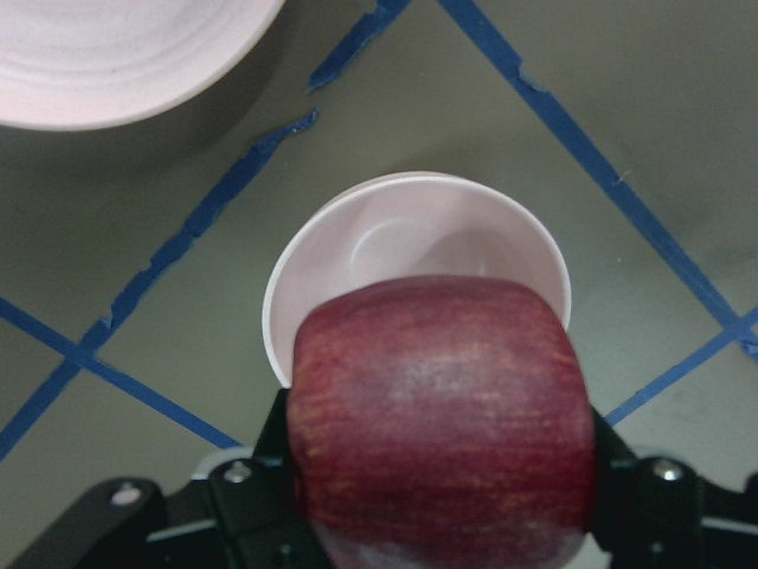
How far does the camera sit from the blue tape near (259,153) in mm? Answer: The depth of the blue tape near (259,153) is 235 millimetres.
